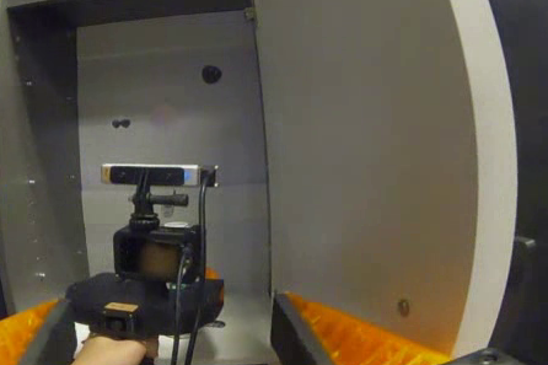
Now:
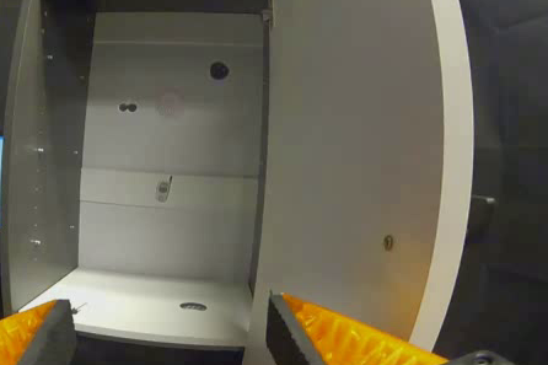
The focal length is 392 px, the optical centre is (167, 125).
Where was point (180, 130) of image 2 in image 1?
[177, 142]
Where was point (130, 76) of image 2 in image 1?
[119, 91]
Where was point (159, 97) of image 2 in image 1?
[151, 109]
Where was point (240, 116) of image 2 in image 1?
[237, 119]
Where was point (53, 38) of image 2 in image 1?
[29, 63]
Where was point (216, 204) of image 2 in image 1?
[226, 214]
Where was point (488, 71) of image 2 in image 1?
hidden
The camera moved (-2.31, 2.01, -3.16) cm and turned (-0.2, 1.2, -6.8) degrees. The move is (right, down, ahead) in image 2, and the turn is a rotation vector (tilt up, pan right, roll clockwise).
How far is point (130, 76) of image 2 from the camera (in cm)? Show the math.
Match in image 1: (119, 91)
Lens distortion: too large to triangulate
Estimated depth ≈ 76.0 cm
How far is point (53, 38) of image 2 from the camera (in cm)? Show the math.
Match in image 1: (29, 63)
Lens distortion: too large to triangulate
Estimated depth ≈ 56.7 cm
